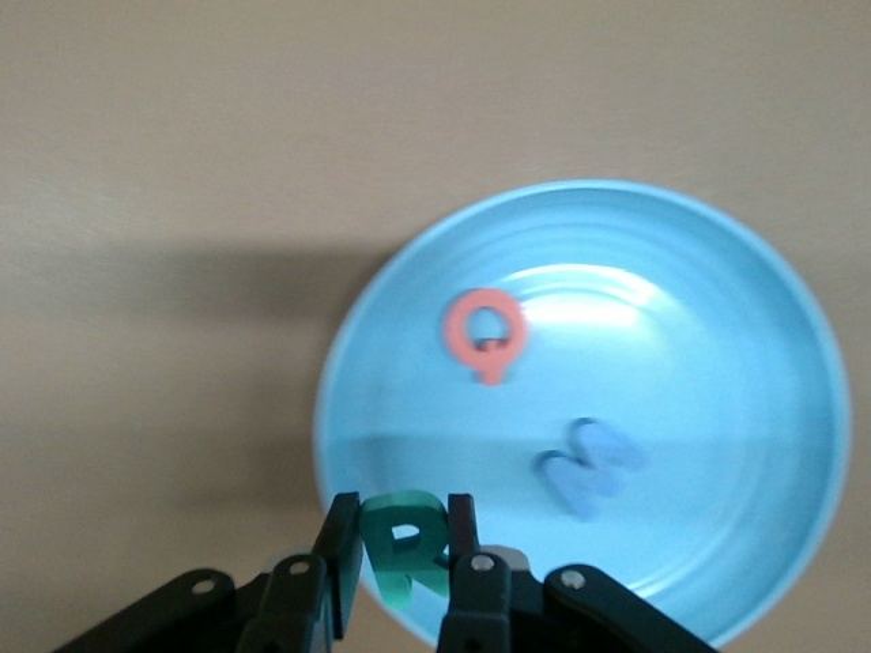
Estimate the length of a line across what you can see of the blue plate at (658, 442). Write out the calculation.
True size ≈ 18.8 cm
Edges: (361, 297), (844, 473)
Size in pixels = √((844 − 361)² + (473 − 297)²) = 514 px
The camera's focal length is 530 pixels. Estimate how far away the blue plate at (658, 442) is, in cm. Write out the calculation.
Distance = focal length × true size / size in pixels = 530 × 18.8 / 514 = 19.4 cm
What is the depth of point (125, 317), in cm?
21.6
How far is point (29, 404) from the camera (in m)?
0.221
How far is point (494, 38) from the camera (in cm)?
20.1
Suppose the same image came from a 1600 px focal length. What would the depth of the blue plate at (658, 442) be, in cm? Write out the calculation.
Distance = focal length × true size / size in pixels = 1600 × 18.8 / 514 = 58.5 cm
